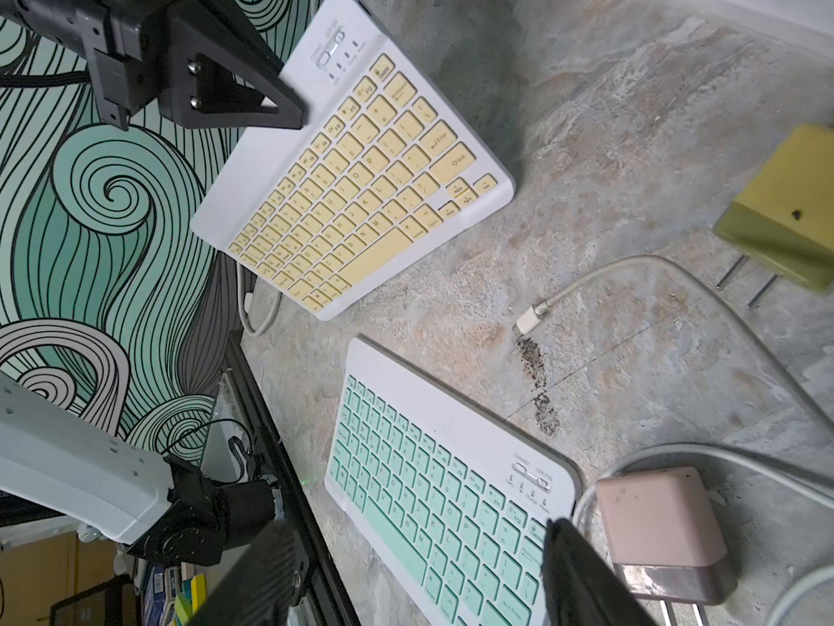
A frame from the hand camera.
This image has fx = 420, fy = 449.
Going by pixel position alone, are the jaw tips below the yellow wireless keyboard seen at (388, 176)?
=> Yes.
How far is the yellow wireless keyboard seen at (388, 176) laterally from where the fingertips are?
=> Left by 1.7 cm.
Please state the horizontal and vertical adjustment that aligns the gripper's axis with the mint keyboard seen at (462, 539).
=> Right by 3.4 cm and down by 16.9 cm.
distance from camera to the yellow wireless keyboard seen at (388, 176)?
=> Approximately 28.2 cm.
